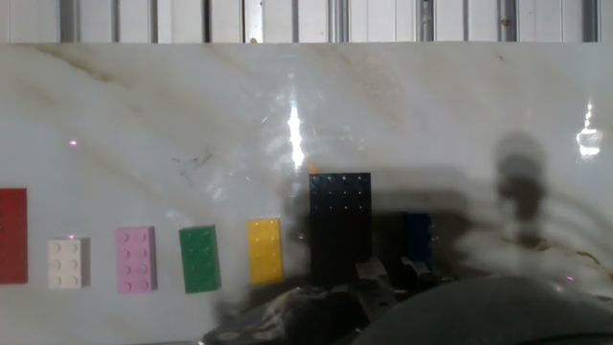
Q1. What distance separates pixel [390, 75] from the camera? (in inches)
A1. around 9.0 inches

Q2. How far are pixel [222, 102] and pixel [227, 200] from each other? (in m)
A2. around 0.051 meters

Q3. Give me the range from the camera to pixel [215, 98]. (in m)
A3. around 0.225 meters

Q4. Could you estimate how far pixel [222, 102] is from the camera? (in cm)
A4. around 22.5 centimeters

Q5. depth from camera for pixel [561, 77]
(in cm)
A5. around 23.2 centimeters

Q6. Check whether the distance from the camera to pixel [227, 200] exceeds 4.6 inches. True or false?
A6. true

